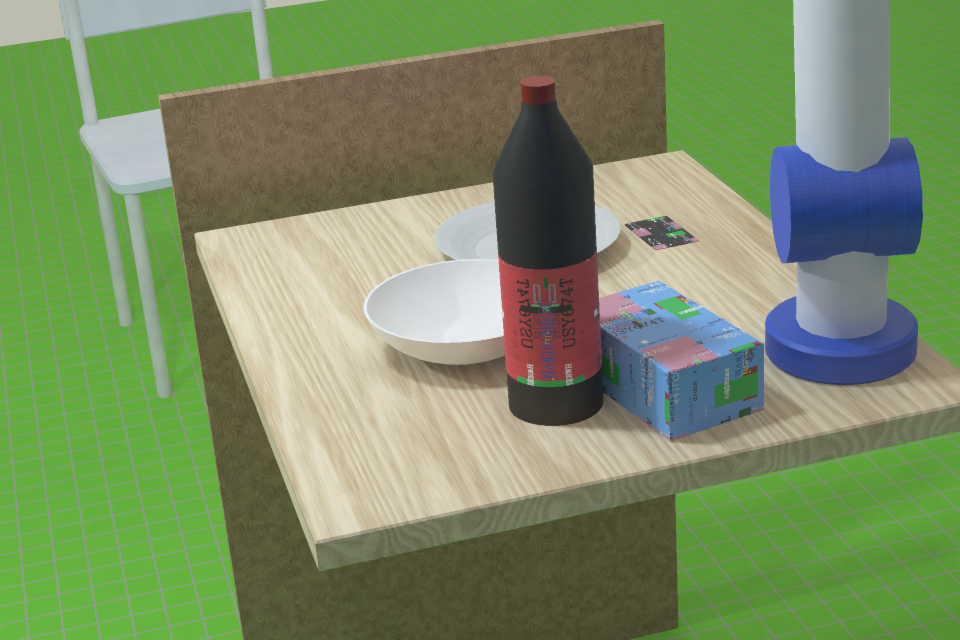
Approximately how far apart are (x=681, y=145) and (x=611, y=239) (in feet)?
8.846

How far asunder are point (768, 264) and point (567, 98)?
0.466m

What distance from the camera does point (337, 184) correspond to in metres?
2.156

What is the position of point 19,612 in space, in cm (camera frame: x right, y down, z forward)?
(-74.1, 47.1, 275.7)

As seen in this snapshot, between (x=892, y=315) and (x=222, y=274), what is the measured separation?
74.2cm

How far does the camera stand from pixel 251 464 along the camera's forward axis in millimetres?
2278

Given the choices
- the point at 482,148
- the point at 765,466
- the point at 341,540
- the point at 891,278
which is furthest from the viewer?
the point at 891,278

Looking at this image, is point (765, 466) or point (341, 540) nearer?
point (341, 540)

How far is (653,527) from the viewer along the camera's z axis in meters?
2.508

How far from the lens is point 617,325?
1574 millimetres

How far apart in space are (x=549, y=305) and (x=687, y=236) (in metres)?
0.466

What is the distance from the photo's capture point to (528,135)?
1.457 m

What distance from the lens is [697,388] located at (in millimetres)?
1503

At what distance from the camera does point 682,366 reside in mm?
1491

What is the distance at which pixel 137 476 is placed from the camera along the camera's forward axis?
312.9 cm

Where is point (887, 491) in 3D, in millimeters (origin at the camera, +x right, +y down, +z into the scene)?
(691, 291, 2905)

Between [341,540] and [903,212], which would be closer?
[341,540]
